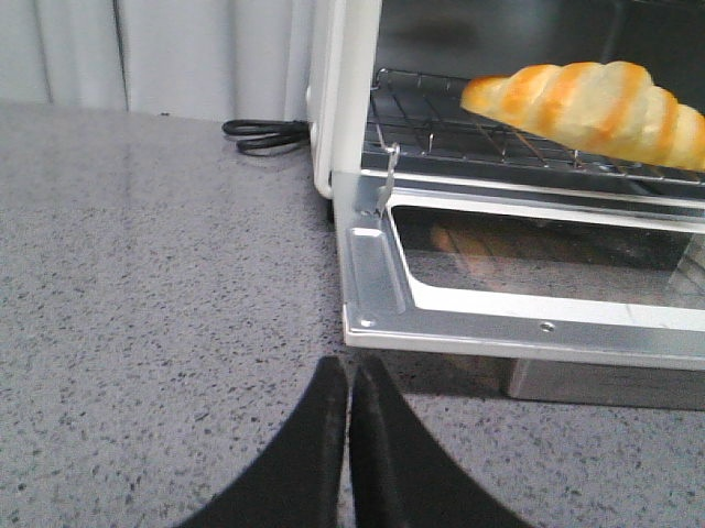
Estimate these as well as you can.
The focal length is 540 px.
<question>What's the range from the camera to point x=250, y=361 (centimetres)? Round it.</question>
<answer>About 24 cm from the camera.</answer>
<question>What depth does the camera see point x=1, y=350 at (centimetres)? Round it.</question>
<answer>Maybe 23 cm.</answer>
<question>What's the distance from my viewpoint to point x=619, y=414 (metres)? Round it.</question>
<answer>Close to 0.23 m.</answer>
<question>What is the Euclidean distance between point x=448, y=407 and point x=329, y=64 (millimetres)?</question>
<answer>That's roughly 195 mm.</answer>
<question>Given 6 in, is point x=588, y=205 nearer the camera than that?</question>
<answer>no</answer>
